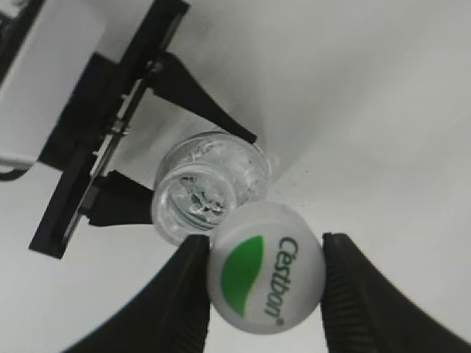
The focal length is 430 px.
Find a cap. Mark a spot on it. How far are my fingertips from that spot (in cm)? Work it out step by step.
Where the fingertips would meet: pixel (267, 267), depth ≈ 12.1 cm
Cap: pixel (266, 267), depth ≈ 10.8 cm
Forward = object depth − fingertip depth = 10.8 − 12.1 = -1.3 cm
Right of the fingertips ≈ 0.0 cm
Down from the fingertips ≈ -0.3 cm
Straight-line distance = √(forward² + right² + down²) = √((-1.3)² + 0.0² + (-0.3)²) = 1.3 cm
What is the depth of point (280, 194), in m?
0.31
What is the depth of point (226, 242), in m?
0.11
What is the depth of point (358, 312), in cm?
8.4
